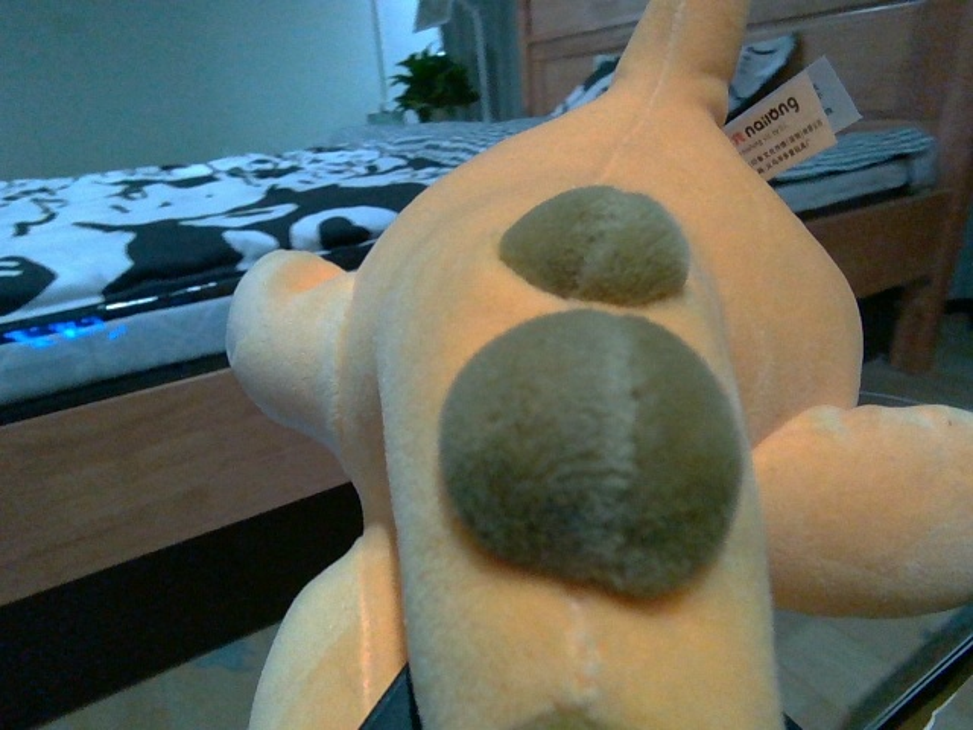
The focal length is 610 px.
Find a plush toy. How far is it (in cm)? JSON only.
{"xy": [579, 380], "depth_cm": 5.6}
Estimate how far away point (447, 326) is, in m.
0.068
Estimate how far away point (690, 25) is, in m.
0.146
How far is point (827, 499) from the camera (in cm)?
10.4
